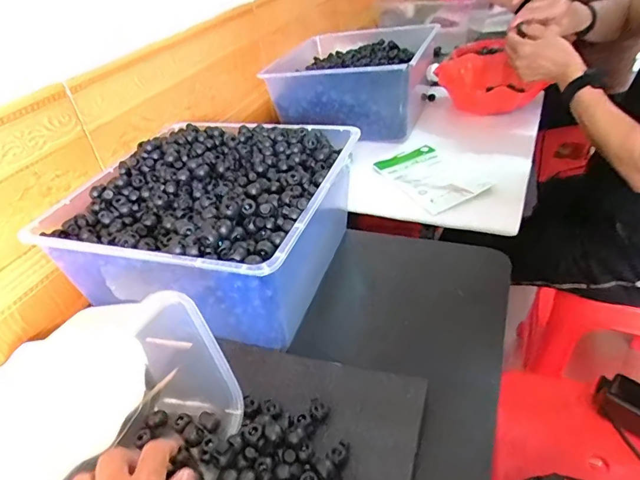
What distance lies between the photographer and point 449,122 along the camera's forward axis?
38.24 inches

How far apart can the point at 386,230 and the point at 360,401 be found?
31.7cm

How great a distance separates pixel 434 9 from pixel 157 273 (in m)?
1.25

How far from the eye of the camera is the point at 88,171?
0.55 metres

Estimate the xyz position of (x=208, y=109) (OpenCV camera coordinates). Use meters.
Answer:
(-0.189, -0.221, 0.763)

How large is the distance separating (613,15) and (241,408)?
0.98 meters

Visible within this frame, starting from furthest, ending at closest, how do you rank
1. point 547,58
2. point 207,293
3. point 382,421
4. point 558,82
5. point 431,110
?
1. point 431,110
2. point 558,82
3. point 547,58
4. point 207,293
5. point 382,421

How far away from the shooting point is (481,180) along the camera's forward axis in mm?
751

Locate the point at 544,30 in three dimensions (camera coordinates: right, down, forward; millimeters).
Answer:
(367, -341, 735)

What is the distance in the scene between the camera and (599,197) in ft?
2.37

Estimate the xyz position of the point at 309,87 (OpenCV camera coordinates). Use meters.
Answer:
(-0.018, -0.272, 0.803)

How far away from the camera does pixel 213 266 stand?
387mm

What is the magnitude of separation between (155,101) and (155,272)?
12.80 inches

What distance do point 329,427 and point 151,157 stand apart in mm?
384

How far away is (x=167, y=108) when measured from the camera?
671 mm

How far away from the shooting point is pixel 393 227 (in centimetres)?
67.1

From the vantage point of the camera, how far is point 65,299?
542mm

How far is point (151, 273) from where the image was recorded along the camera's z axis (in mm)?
437

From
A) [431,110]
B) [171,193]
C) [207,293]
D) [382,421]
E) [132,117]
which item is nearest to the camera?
[382,421]

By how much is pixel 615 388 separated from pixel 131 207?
708mm

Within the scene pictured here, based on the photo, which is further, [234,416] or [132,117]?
[132,117]

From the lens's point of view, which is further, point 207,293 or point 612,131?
point 612,131
